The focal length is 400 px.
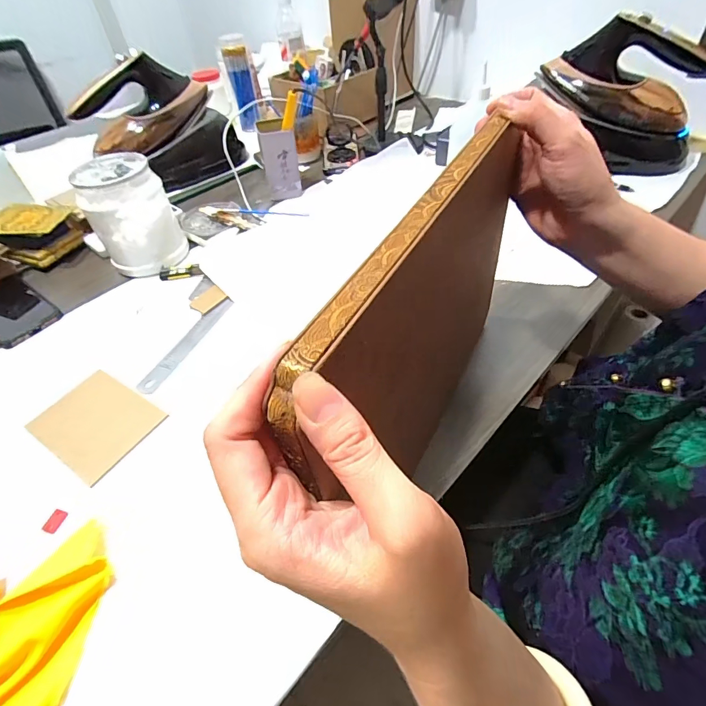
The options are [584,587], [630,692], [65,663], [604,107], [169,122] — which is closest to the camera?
[630,692]

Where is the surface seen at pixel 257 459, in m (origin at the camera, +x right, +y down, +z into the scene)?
(-0.035, 0.039, 0.146)

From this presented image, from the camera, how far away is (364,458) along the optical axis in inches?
5.32

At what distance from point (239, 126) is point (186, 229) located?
1.572 feet

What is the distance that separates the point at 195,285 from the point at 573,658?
57.9 cm

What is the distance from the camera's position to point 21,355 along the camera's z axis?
516 mm

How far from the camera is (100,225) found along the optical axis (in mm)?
558

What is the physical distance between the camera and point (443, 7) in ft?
3.663

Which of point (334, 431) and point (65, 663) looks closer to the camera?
point (334, 431)

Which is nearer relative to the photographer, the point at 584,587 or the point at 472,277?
the point at 584,587

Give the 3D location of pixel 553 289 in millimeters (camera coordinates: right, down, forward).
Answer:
(265, -84, 525)

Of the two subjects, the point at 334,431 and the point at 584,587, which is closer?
the point at 334,431

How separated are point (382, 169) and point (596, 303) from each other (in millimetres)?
487

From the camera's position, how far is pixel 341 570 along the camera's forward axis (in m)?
0.133

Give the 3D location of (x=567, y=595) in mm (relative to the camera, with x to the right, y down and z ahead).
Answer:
(140, 158, 258)

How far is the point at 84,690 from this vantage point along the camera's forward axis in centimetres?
28.0

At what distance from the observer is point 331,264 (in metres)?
0.797

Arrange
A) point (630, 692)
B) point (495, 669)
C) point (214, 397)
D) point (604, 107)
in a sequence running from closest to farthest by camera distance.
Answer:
point (495, 669), point (630, 692), point (214, 397), point (604, 107)

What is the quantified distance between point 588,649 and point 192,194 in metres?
0.912

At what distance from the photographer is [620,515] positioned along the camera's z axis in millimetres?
247

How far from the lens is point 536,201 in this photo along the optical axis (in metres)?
0.339

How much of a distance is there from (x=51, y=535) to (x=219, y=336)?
26.0cm

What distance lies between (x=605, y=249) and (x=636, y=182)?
0.588m
